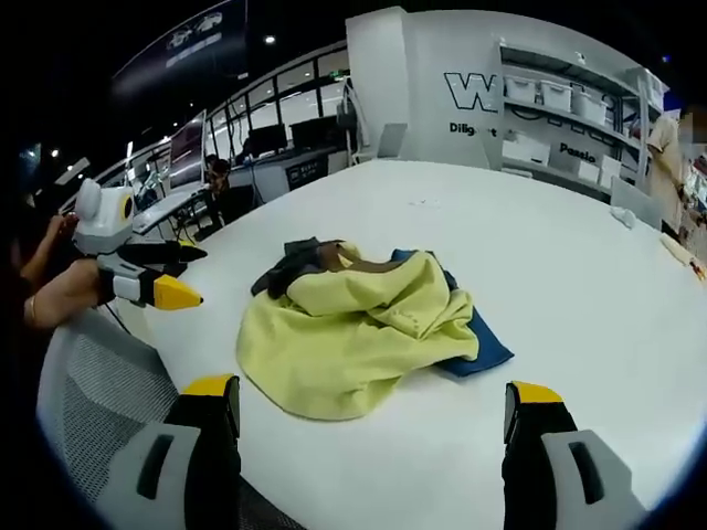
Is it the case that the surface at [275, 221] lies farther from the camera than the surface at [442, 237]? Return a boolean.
True
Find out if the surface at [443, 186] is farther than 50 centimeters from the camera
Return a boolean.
True
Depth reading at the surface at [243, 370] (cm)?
20.6
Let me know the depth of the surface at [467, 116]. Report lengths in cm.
191.2
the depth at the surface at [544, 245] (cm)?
34.1
